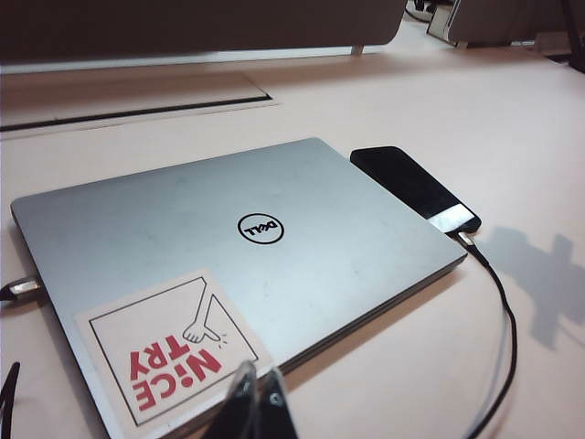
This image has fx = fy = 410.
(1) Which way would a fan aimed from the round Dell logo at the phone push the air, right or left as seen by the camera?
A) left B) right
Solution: B
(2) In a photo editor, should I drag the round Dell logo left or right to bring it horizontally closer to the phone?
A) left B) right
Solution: B
